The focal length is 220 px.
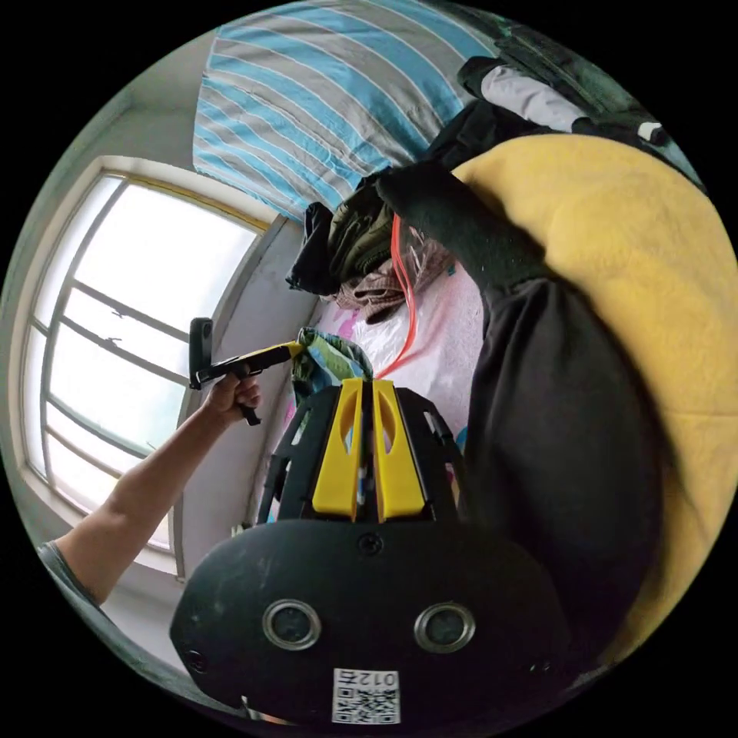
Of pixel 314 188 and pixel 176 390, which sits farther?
pixel 176 390

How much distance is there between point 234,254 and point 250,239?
16.3 cm

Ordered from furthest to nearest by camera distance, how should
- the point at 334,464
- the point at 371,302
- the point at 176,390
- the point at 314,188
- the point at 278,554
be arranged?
1. the point at 176,390
2. the point at 314,188
3. the point at 371,302
4. the point at 334,464
5. the point at 278,554

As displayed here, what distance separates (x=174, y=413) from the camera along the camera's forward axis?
1027mm

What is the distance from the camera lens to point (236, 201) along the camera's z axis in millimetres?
1003

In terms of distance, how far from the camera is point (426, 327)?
15.71 inches

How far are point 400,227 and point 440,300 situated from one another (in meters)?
0.179

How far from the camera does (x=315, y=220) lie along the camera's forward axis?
1.794ft

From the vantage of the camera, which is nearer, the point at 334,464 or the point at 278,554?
the point at 278,554

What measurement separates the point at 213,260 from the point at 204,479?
139.5 cm

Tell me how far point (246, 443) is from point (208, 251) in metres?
1.280

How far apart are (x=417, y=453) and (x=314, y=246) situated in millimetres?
662

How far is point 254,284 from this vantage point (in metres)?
1.113

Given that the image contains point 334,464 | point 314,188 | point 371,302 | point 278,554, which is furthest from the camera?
point 314,188

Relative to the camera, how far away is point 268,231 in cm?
110.0

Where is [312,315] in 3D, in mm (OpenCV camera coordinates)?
(-325, -359, 1259)

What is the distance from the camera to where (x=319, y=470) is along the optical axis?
2.68 inches

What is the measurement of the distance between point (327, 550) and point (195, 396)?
1.404m

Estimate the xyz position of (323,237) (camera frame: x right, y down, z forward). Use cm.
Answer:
(-12.7, -40.6, 56.0)

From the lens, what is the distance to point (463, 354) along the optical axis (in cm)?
31.2

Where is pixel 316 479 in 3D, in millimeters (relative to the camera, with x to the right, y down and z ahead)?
(-16, 34, 65)

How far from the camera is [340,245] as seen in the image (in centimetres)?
55.3

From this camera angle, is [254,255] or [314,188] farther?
[254,255]
